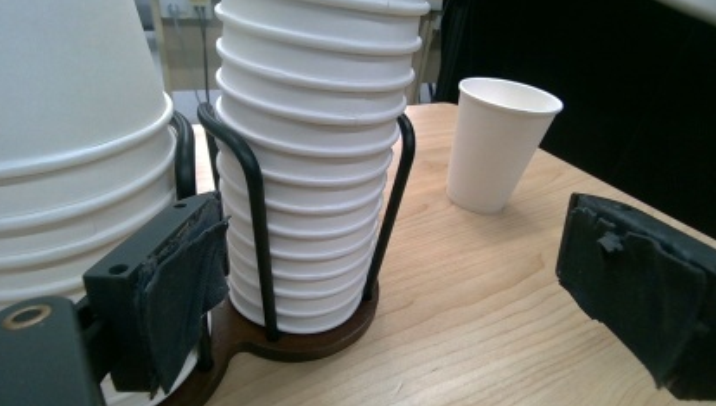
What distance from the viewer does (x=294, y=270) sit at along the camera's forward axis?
0.610ft

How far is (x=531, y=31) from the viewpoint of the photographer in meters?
1.237

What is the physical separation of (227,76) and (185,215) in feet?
0.294

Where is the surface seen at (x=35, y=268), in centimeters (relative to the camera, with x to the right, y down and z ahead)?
(-9.7, 2.0, 11.0)

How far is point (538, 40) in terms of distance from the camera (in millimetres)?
1218

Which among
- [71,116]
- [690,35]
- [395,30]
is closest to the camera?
[71,116]

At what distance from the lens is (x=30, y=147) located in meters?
0.096

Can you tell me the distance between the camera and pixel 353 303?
225 mm

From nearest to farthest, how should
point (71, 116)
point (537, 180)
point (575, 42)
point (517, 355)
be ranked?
point (71, 116), point (517, 355), point (537, 180), point (575, 42)

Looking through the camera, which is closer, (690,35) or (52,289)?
(52,289)

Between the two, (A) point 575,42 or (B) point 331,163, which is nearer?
(B) point 331,163

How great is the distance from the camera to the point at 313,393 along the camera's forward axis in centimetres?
19.8

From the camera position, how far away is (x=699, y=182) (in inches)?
35.93

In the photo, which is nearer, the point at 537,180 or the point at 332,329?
the point at 332,329

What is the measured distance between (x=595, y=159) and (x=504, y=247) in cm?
101.2

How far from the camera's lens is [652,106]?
97.0 centimetres

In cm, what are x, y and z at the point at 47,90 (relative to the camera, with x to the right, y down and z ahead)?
(-8.0, -2.9, 9.5)

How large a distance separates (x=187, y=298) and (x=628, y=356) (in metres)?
0.276

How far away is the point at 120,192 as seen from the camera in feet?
0.379

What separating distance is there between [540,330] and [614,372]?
45 millimetres

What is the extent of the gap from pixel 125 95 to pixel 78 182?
2.9 cm

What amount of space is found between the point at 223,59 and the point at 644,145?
1187 millimetres

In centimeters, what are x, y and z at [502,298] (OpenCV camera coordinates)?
(10.4, 6.9, 27.2)
